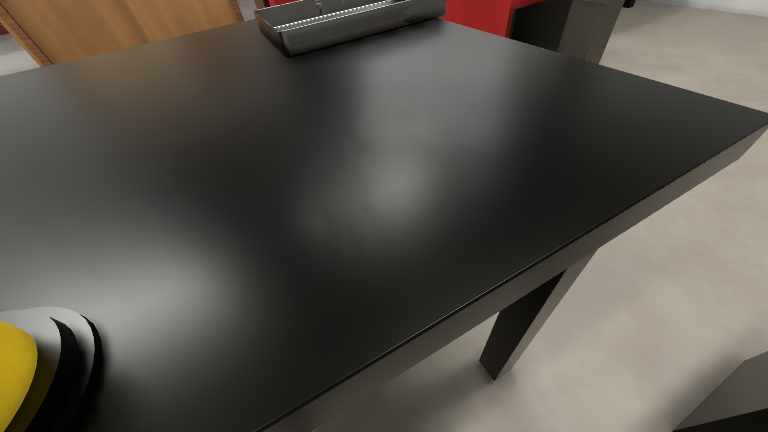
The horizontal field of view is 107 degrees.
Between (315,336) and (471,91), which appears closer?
(315,336)

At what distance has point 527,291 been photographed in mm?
224

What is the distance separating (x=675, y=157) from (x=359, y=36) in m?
0.527

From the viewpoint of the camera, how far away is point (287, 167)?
0.295m

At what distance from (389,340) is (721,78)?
10.238 ft

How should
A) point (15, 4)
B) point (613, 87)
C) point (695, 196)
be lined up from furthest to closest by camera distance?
point (15, 4)
point (695, 196)
point (613, 87)

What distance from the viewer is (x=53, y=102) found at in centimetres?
49.8

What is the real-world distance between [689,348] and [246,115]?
1351mm

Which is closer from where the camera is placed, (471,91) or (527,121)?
(527,121)

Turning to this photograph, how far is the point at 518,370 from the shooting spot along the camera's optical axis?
0.900m

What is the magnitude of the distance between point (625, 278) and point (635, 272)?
0.174ft

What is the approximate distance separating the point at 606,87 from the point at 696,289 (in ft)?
3.766

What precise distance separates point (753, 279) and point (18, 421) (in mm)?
1727

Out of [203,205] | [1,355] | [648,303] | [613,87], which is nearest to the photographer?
[1,355]

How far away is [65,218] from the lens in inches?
10.78

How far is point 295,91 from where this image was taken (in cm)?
42.7

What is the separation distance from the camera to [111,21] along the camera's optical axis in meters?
3.678

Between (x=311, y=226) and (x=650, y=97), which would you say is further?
(x=650, y=97)

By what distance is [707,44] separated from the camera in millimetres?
2389

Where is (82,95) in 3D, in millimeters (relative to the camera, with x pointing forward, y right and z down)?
(508, -529, -211)

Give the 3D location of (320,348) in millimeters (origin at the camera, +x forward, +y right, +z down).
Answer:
(167, -37, 77)

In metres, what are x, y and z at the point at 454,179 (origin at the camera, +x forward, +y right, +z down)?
(0.257, 0.063, -0.032)

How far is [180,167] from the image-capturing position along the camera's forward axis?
315 mm
